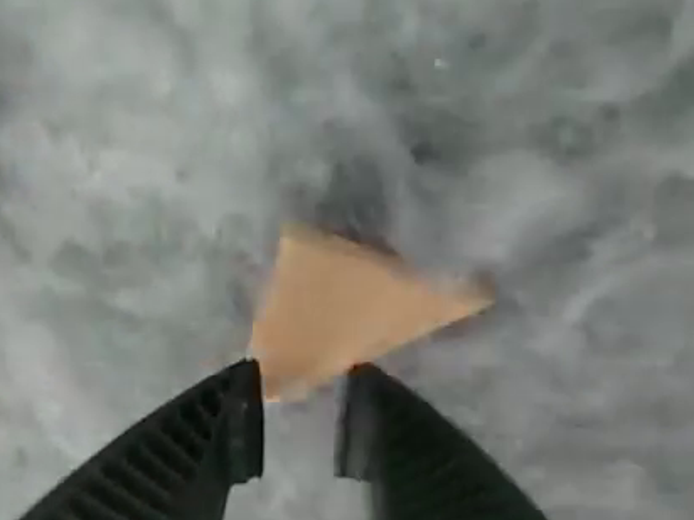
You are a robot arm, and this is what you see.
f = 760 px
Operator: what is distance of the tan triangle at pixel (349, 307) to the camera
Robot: 12.8 cm.
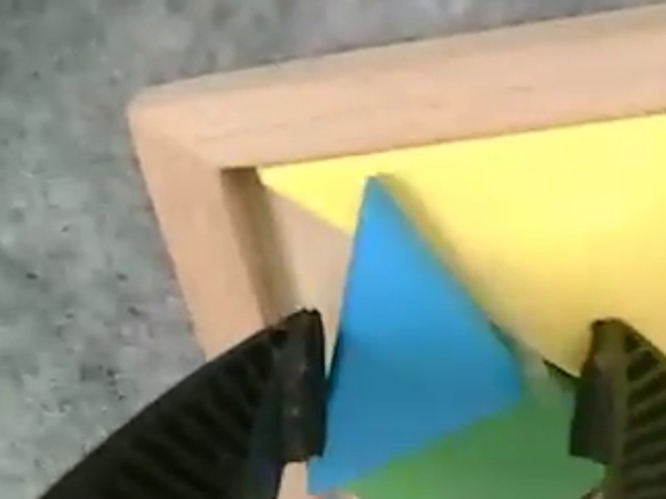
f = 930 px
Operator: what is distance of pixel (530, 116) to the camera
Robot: 10.8 cm.
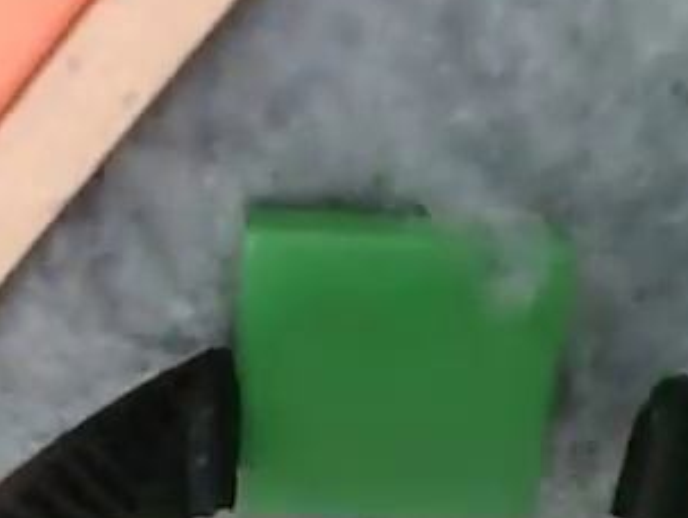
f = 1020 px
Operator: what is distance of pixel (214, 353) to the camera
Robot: 11.9 cm.
